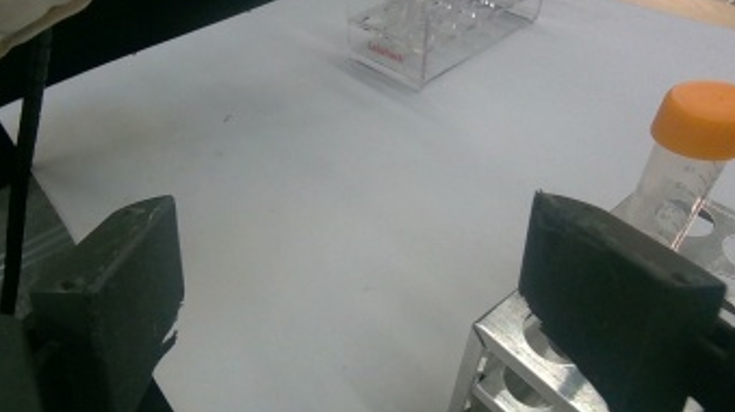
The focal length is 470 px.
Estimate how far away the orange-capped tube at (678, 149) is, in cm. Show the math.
True span ≈ 2.0 cm
Endpoints: (650, 131), (718, 174)
Span in pixels = sqrt((718 - 650)^2 + (174 - 131)^2) = 80 px
Distance from the camera = focal length * true span / span in pixels = 470 * 2.0 / 80 = 11.8 cm
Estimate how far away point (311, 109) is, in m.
0.349
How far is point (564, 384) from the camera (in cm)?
12.5
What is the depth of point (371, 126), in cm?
32.9
